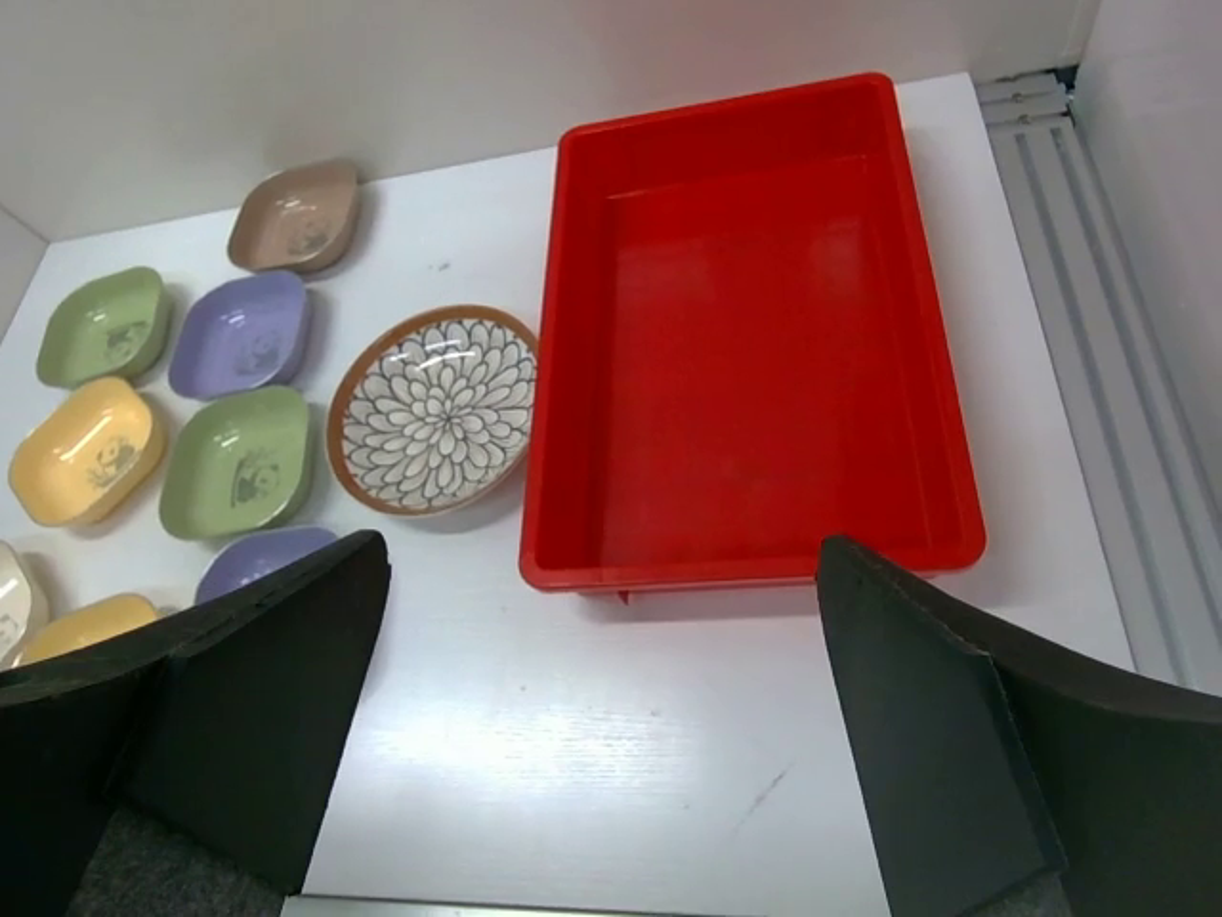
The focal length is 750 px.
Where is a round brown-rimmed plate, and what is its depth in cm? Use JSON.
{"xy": [430, 409], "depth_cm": 67.5}
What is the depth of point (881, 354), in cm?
58.6
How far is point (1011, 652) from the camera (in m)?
0.09
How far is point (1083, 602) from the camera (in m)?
0.48
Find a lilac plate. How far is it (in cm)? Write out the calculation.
Position in the image: (256, 554)
Edge pixels: (198, 583), (316, 527)
Size in the image = √((316 - 198)² + (583 - 527)²) = 131 px
True size ≈ 10.2 cm
Distance = focal length × true size / size in the image = 750 × 10.2 / 131 = 58.4 cm
